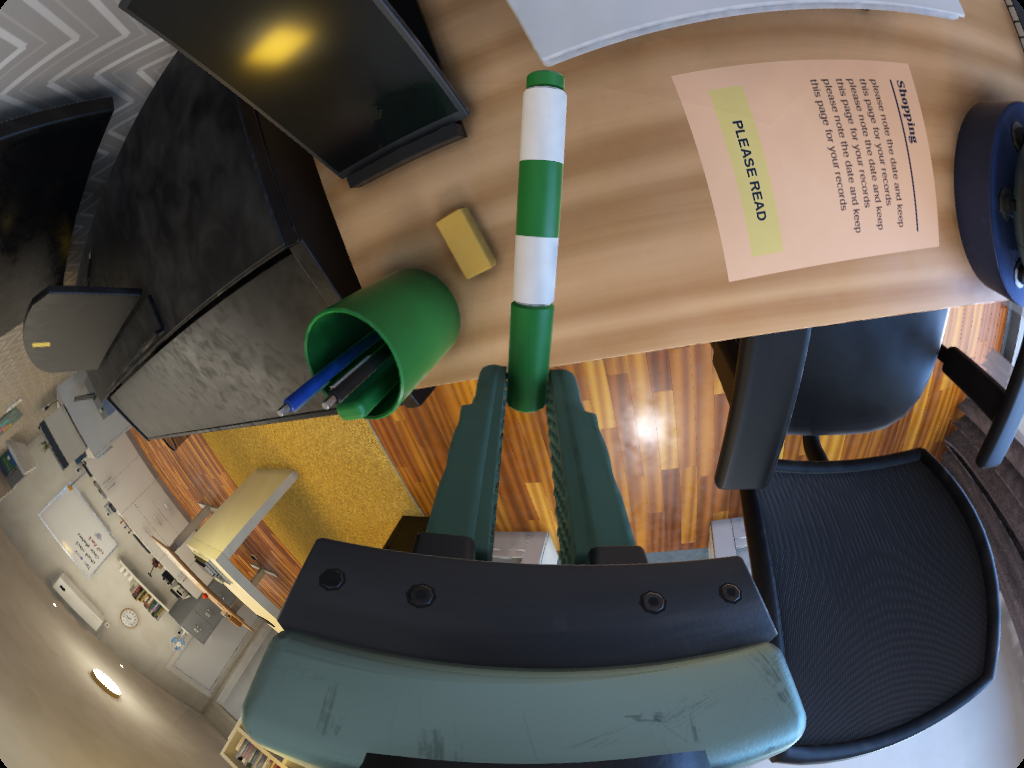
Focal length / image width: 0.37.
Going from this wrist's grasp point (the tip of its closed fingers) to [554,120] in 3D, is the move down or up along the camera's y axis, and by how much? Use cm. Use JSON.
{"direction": "up", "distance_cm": 9.2}

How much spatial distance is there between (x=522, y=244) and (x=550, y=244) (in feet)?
0.03

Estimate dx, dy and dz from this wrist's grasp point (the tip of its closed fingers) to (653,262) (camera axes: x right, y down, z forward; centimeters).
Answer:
(9.2, -8.5, 7.6)

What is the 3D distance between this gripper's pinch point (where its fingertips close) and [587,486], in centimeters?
8.0

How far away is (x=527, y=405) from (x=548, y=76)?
0.13 metres

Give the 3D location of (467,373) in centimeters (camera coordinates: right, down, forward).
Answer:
(-3.9, -0.9, 33.2)

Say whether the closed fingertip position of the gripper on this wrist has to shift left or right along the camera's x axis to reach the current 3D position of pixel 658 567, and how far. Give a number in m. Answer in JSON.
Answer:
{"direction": "right", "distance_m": 0.019}

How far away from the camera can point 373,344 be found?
31.6cm

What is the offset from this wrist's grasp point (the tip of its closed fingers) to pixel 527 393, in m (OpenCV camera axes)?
(0.000, 0.004, -0.014)

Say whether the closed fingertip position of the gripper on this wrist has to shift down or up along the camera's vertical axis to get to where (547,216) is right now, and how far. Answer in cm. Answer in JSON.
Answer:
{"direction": "up", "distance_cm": 5.9}

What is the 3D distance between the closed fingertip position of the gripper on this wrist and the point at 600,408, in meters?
1.06

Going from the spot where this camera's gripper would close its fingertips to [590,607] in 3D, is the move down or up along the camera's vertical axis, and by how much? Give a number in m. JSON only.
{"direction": "down", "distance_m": 0.035}

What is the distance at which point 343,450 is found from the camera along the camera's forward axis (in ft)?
5.46

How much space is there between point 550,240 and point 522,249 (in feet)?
0.04

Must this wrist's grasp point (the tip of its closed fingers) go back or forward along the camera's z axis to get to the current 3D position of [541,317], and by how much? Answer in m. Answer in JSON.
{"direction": "back", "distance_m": 0.027}

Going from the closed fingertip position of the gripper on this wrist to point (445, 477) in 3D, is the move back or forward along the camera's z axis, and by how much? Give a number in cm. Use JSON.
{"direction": "back", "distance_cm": 7.4}

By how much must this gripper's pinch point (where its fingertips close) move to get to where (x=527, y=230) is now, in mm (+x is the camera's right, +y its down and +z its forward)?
(-1, -55, -40)

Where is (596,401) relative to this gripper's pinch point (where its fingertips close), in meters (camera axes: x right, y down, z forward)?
(0.259, 0.055, 1.015)

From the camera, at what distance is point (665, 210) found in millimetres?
224

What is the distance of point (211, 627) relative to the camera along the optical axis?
134.78 inches
